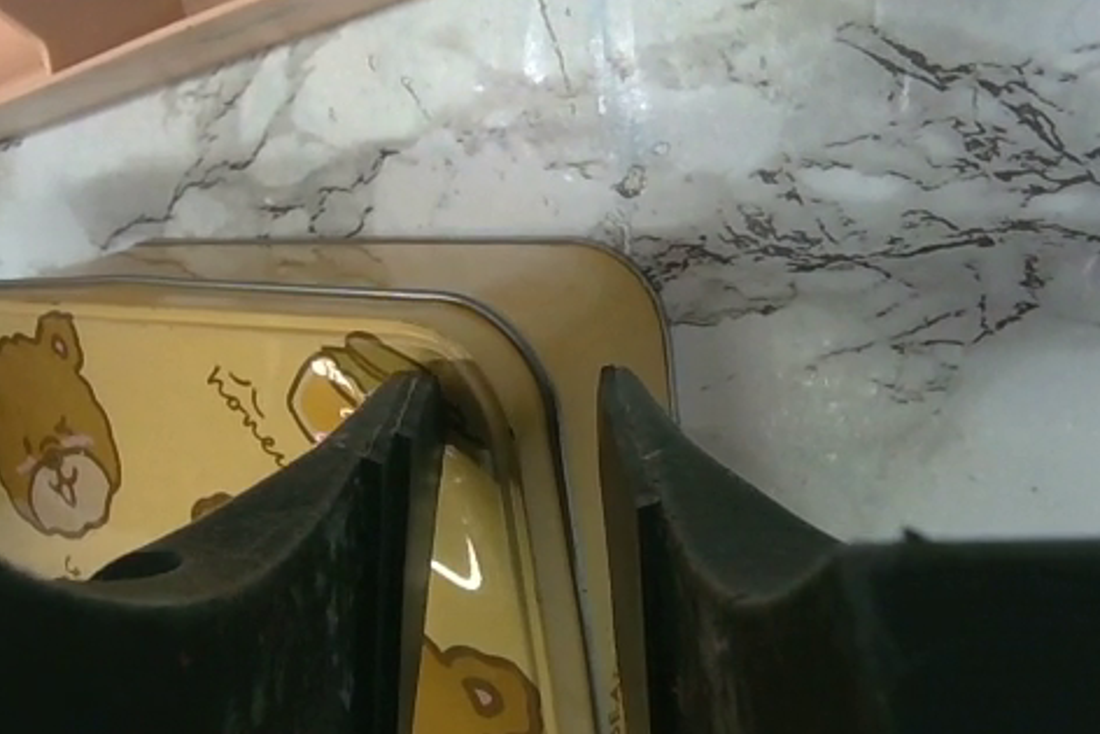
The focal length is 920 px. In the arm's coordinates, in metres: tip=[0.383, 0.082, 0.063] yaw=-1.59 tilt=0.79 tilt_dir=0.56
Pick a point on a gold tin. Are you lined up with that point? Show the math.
Gold tin: at (147, 378)
Where the gripper would land if it went straight down: (521, 389)
Gap right in the picture ≈ -0.083 m
Gap up in the picture ≈ -0.009 m
Picture right, in the arm's axes = (cos(yaw), sin(yaw)) = (cos(-1.59), sin(-1.59)) = (-0.019, -1.000)
Picture up, in the arm's axes = (-sin(yaw), cos(yaw)) = (1.000, -0.019)
Move = gap right · picture right + gap up · picture up = -0.083 · (-0.019, -1.000) + (-0.009) · (1.000, -0.019) = (-0.007, 0.083) m
Goal = tip + move = (0.383, 0.082) + (-0.007, 0.083) = (0.376, 0.165) m
Length of the move = √((-0.007)² + 0.083²) = 0.083 m
Lined up (within 0.02 m)? 0.083 ≥ 0.02, so no
